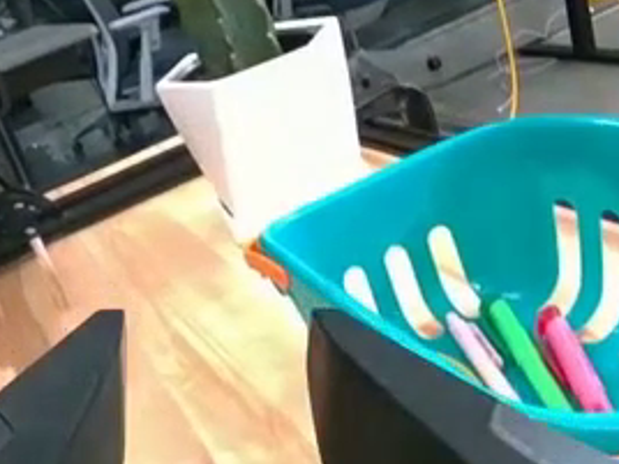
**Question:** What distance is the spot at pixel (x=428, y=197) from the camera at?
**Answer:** That's 423 millimeters.

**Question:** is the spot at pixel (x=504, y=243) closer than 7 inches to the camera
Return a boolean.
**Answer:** False

